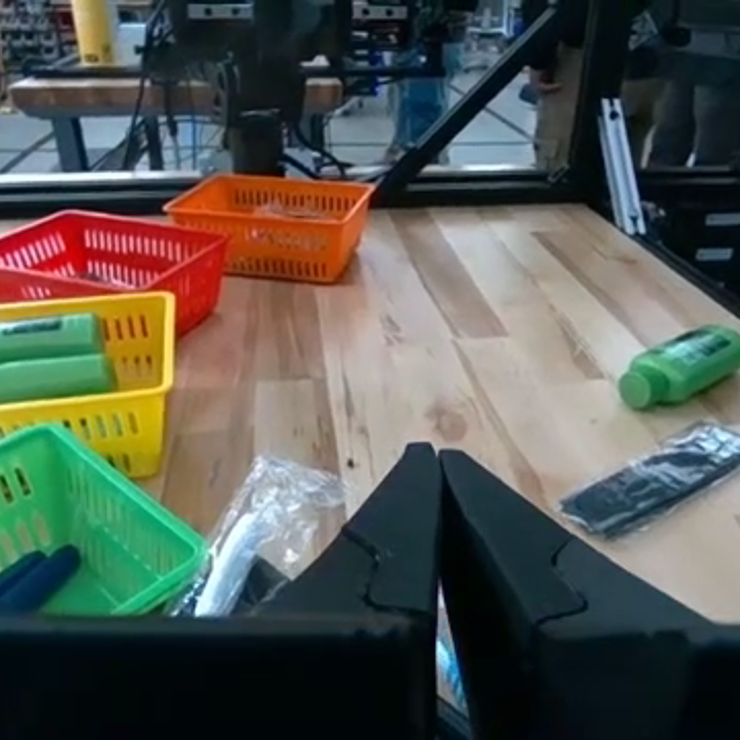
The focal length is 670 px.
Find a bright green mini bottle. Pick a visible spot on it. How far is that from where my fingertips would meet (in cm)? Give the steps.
Where the fingertips would meet: pixel (437, 494), depth ~ 11.0 cm
Bright green mini bottle: pixel (685, 364), depth ~ 44.9 cm
Ahead = object depth - fingertip depth = 44.9 - 11.0 = 33.9 cm
Right of the fingertips ~ 20.0 cm
Down from the fingertips ~ -2.8 cm
Distance = sqrt(ahead**2 + right**2 + down**2) = sqrt(33.9**2 + 20.0**2 + (-2.8)**2) = 39.5 cm
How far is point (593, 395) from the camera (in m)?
0.468
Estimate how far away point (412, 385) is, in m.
0.481
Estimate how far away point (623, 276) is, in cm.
66.2
